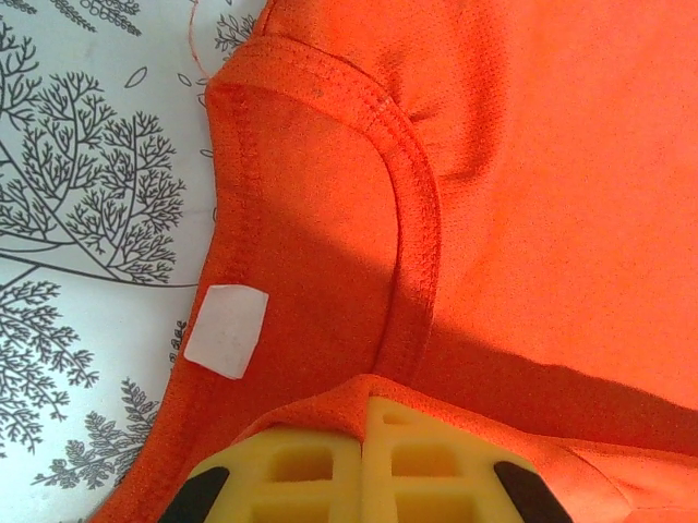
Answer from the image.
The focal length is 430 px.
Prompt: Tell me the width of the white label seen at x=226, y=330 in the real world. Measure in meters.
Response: Approximately 0.019 m.

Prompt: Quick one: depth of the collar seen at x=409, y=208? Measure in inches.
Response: Approximately 5.7 in.

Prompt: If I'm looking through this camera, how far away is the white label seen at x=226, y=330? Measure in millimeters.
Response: Approximately 125 mm.

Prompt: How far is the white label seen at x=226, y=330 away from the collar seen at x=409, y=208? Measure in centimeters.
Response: Approximately 7.1 cm.

